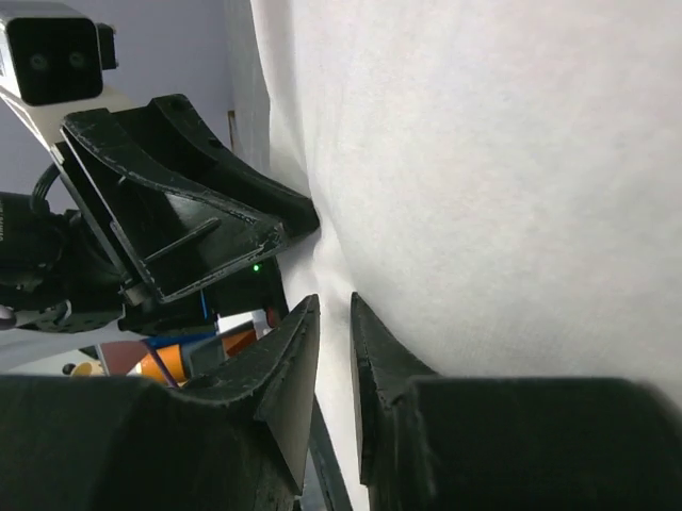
Of the two, the surface at (236, 101) and the surface at (41, 80), the farther is the surface at (236, 101).
The depth of the surface at (39, 108) is 21.1 cm.
Measured from the camera, the surface at (57, 129) is 21.0 cm away.
The actual distance between the surface at (220, 152) and the surface at (57, 129) is close to 8.2 cm.
The distance between the lens and the surface at (220, 152) is 21.9 cm.
In this image, the depth of the surface at (109, 139) is roughly 19.4 cm.
From the viewpoint of this photo, the surface at (183, 230) is 19.5 cm away.
